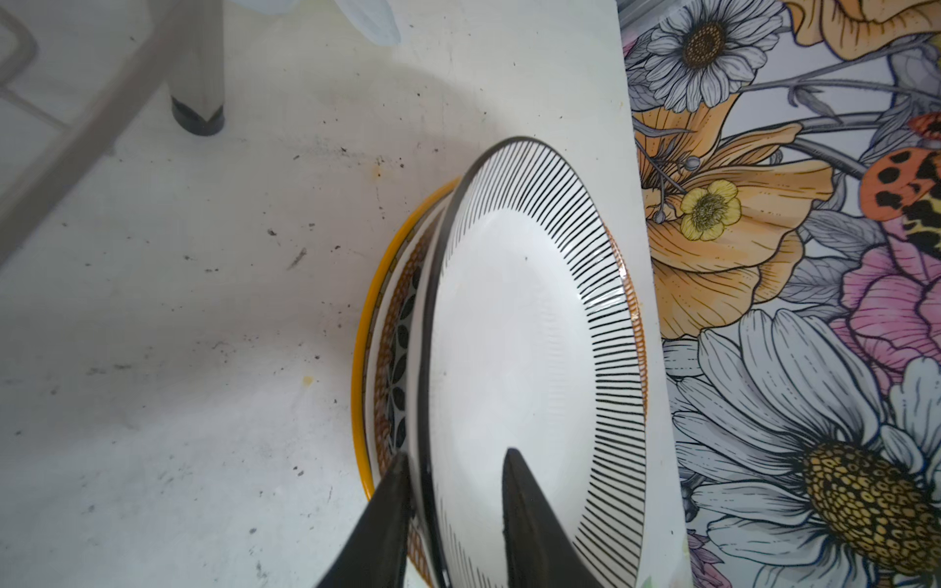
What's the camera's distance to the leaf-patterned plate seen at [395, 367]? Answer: 4.2in
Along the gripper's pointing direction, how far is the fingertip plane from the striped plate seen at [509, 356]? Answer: 3.5in
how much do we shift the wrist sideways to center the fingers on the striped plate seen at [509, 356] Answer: 1.2in right
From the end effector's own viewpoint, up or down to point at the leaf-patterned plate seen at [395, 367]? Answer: up
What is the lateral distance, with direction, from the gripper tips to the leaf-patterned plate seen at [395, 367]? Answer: 0.8in left
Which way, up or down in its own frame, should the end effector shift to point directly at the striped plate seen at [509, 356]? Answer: down
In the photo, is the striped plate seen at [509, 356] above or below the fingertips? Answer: above
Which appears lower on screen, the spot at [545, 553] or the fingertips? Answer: the spot at [545, 553]
